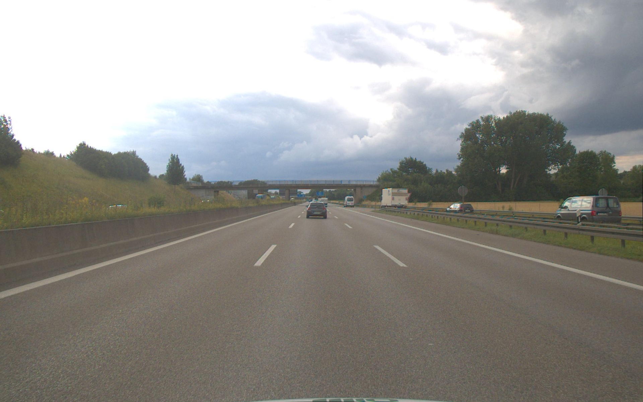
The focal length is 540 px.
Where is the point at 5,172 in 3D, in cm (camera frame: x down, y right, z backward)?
(-305, -4122, -6930)

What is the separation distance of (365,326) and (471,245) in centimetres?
1367

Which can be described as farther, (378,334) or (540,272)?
(540,272)

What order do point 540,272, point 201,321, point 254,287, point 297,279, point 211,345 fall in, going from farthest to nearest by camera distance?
point 540,272
point 297,279
point 254,287
point 201,321
point 211,345

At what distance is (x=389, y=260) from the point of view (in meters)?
14.2

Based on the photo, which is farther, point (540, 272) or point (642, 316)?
point (540, 272)

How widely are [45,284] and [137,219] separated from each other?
783 cm

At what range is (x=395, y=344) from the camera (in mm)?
5893

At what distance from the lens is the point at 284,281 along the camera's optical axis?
10369 millimetres

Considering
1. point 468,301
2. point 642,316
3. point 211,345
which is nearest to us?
point 211,345

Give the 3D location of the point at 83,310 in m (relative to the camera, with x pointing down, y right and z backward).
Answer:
(1.52, -3.43, -7.63)

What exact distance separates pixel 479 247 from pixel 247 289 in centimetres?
1119

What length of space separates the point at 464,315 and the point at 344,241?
13587mm

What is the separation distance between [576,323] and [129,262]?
10.5 meters

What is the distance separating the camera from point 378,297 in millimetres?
8682

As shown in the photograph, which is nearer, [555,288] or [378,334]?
[378,334]

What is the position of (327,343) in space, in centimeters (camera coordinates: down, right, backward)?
(152, 1, -592)

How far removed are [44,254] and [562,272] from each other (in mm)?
11206

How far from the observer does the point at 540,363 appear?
206 inches

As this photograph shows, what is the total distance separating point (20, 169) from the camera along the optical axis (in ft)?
247

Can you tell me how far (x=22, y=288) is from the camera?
9.46 meters

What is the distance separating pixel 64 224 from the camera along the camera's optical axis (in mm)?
13207

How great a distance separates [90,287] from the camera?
961 centimetres
